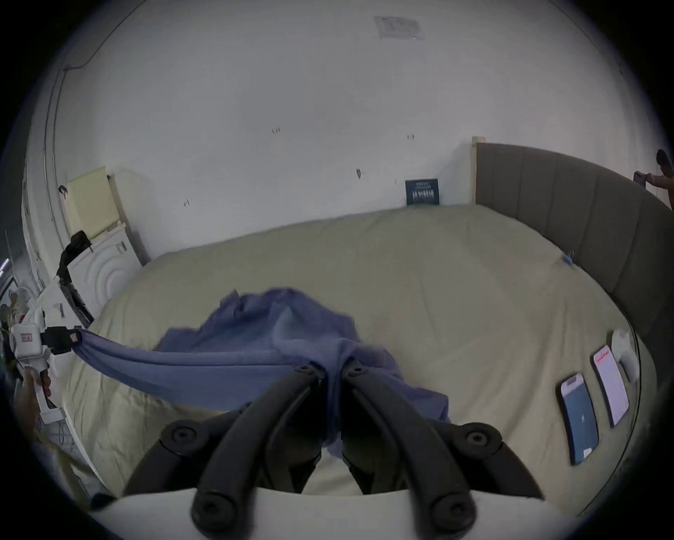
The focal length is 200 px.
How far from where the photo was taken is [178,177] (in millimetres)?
815

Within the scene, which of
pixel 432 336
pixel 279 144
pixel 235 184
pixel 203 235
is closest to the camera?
pixel 432 336

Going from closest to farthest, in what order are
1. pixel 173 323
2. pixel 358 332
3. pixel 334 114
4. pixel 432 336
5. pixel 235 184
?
pixel 432 336
pixel 358 332
pixel 173 323
pixel 334 114
pixel 235 184

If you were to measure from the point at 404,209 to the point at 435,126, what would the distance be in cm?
46.8

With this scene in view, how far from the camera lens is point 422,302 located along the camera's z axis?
0.348m

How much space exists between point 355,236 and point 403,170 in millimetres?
482

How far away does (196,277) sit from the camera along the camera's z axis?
0.621 metres

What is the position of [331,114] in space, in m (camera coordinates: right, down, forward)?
(-0.025, -0.693, 0.709)

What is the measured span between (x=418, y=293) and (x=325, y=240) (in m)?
0.389

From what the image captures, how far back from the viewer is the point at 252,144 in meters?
0.769

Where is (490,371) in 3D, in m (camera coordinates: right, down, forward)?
(0.216, 0.143, 0.203)

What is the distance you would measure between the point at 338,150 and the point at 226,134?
0.564 m

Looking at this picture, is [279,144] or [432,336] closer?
[432,336]

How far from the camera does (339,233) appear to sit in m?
0.707

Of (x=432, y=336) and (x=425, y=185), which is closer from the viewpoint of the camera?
(x=432, y=336)

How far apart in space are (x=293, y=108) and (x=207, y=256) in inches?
30.60

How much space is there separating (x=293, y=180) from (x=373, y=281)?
0.689m

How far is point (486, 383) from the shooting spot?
0.192m

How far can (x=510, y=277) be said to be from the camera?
0.331 m

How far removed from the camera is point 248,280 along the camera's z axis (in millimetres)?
534

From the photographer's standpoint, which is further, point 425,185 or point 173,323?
point 425,185

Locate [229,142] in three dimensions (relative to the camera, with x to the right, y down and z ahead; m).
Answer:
(-0.528, -0.622, 0.752)

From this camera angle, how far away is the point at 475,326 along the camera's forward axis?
27.4 cm
